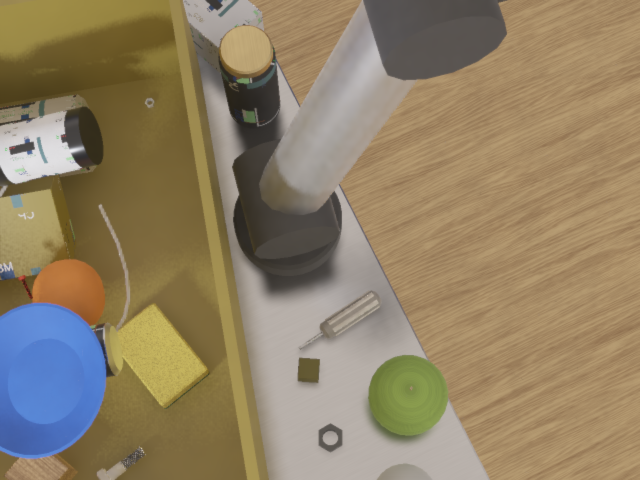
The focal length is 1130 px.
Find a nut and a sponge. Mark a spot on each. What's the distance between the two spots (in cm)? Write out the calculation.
Nut: at (324, 431), depth ≈ 119.5 cm
Sponge: at (160, 356), depth ≈ 119.9 cm
Offset in the image plane ≈ 19.1 cm
Depth offset = 119.9 - 119.5 = 0.4 cm
Distance = √(offset in the image plane² + depth offset²) = √(19.1² + 0.4²) = 19.1 cm
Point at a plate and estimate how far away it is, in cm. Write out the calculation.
Pixel: (47, 379)
Edges: (52, 454), (53, 304)
Apparent size = √((53 - 52)² + (454 - 304)²) = 150 px
Real size ≈ 14.0 cm
Depth = focal length × real size / apparent size = 1130 × 14.0 / 150 = 105.5 cm
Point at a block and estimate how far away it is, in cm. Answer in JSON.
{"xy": [308, 370], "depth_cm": 120.4}
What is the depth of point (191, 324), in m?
1.239
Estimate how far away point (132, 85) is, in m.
1.319
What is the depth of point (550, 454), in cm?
192.1
